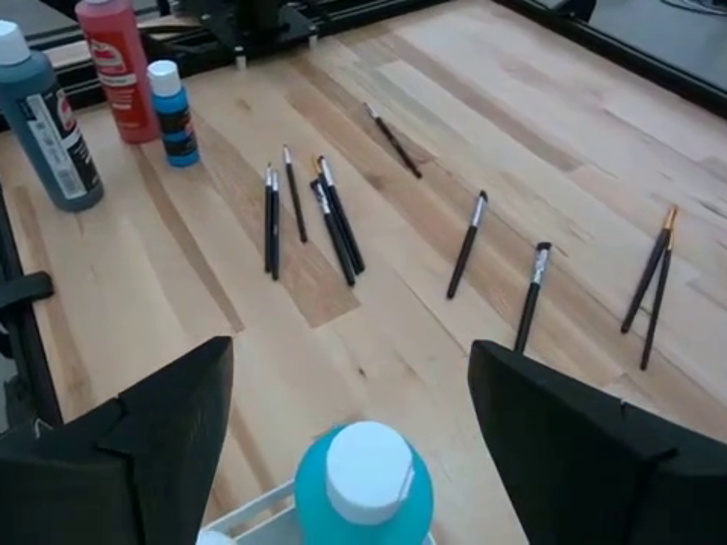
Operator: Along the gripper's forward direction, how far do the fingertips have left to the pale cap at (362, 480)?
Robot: 2.2 centimetres
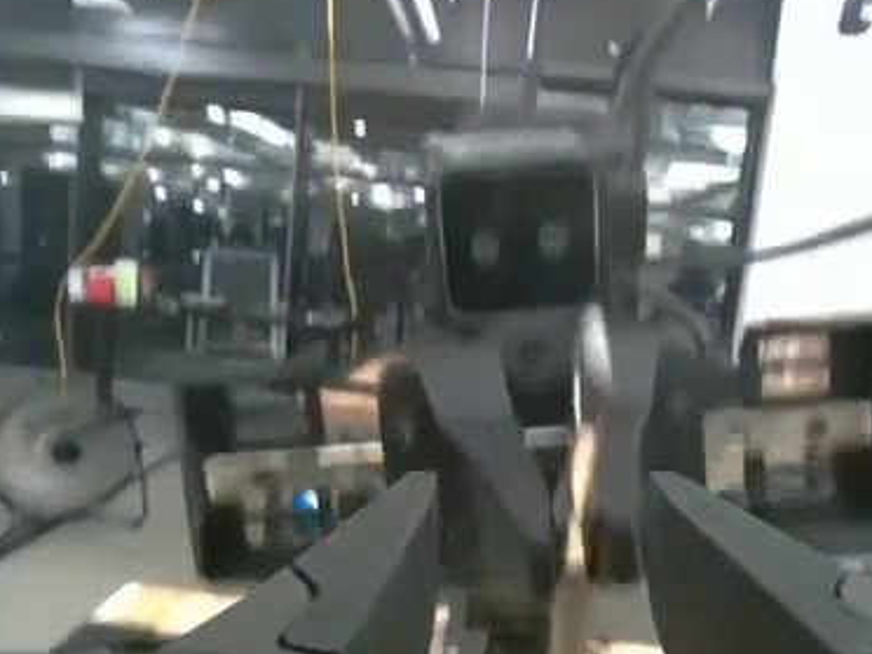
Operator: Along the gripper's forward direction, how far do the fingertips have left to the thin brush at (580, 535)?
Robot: 1.3 centimetres
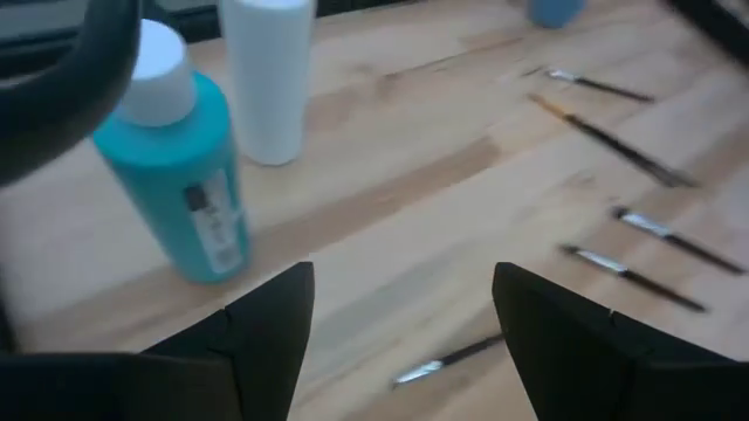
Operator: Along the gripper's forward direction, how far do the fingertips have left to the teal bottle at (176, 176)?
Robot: 3.7 centimetres
